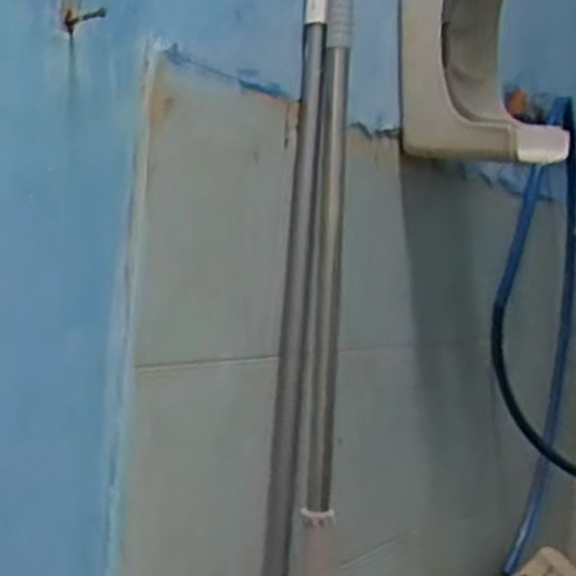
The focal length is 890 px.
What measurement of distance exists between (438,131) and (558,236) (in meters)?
0.698

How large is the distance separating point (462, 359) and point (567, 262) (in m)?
0.433

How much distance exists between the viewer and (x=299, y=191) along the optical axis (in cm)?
87.1

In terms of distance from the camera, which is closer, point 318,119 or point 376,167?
point 318,119

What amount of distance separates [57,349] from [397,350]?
622 mm

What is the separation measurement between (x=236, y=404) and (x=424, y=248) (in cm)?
56.6

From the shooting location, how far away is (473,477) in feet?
4.579

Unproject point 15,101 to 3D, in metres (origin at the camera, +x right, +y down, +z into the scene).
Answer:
(-0.183, -0.125, 0.590)

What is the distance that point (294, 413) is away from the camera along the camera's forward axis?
879 millimetres

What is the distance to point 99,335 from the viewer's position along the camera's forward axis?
0.670 meters

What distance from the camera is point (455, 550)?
1.357 metres

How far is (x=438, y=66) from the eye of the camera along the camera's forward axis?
3.446 feet

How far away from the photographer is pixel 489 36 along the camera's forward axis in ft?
3.868

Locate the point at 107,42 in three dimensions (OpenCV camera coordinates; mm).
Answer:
(-133, -181, 651)

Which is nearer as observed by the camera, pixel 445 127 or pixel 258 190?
pixel 258 190

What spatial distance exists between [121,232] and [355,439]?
1.806 feet

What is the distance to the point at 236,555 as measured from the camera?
32.21 inches

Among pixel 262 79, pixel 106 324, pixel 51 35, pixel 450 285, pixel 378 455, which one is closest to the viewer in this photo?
pixel 51 35

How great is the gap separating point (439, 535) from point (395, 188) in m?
0.530

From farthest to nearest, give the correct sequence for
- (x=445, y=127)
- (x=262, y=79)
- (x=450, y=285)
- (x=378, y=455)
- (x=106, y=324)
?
(x=450, y=285)
(x=378, y=455)
(x=445, y=127)
(x=262, y=79)
(x=106, y=324)

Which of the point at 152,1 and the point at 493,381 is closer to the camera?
the point at 152,1

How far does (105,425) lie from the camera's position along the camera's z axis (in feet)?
2.222

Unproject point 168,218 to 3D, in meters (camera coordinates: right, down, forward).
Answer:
(-0.097, -0.056, 0.719)
